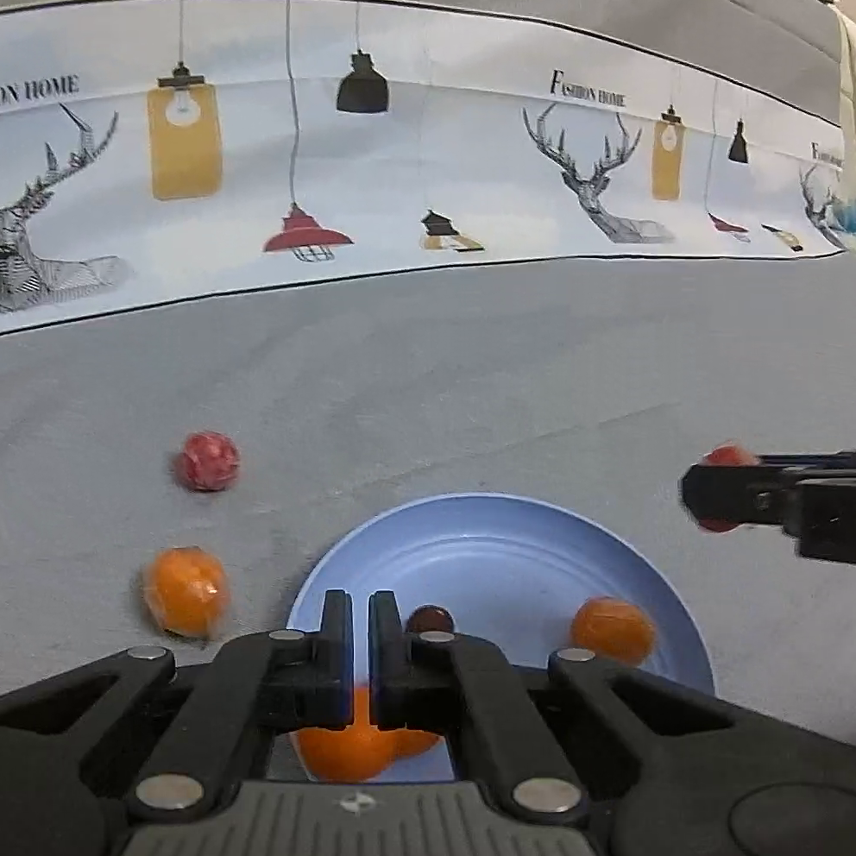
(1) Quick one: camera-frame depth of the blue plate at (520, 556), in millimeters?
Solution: roughly 330 mm
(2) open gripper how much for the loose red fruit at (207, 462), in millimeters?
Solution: roughly 34 mm
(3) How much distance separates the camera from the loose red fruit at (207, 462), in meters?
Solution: roughly 0.334 m
